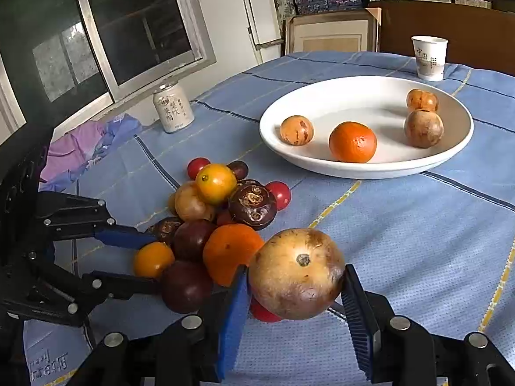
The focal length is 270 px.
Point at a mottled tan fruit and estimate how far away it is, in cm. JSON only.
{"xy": [296, 271], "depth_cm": 10.8}
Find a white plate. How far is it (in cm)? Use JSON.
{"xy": [372, 101], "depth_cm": 37.6}
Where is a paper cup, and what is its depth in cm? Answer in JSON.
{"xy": [430, 50], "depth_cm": 40.0}
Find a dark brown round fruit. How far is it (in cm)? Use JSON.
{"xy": [186, 285], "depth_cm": 17.0}
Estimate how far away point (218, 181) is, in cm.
22.1
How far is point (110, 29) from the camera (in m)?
0.93
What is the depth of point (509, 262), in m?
0.16
